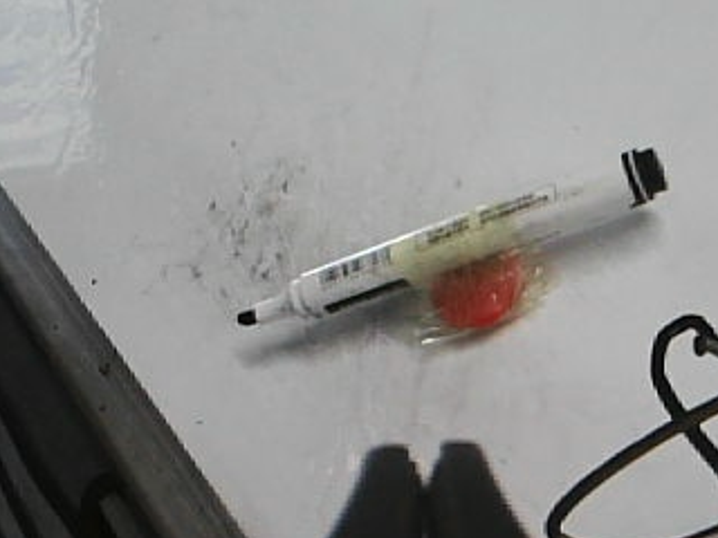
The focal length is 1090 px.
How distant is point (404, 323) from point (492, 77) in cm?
9.2

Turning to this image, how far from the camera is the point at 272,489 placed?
332 millimetres

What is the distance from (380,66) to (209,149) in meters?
0.076

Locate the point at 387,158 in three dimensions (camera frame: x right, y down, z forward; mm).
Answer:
(10, -38, 376)

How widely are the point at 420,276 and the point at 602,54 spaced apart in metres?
0.095

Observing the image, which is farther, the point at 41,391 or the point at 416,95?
the point at 41,391

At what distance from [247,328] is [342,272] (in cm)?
5.3

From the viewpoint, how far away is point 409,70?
1.280 ft

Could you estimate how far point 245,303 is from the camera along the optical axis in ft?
1.234

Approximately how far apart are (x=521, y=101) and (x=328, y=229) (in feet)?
0.256

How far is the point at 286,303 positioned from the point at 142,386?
68 mm

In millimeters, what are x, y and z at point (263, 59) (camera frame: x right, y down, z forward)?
(-38, -83, 436)

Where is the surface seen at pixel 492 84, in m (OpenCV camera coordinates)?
(0.045, -0.062, 0.366)

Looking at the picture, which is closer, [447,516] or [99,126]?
[447,516]

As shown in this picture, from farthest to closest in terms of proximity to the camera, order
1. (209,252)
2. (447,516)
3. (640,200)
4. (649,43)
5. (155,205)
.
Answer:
1. (155,205)
2. (209,252)
3. (649,43)
4. (640,200)
5. (447,516)

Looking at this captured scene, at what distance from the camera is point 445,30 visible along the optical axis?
390 mm

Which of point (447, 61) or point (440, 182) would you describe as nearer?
point (440, 182)

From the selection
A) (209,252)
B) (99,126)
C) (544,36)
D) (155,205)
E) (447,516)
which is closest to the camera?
(447,516)

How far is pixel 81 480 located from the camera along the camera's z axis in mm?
519

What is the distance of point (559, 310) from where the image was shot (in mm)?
311

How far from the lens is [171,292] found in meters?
0.397

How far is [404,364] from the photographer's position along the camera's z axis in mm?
330

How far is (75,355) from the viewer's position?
1.310 ft
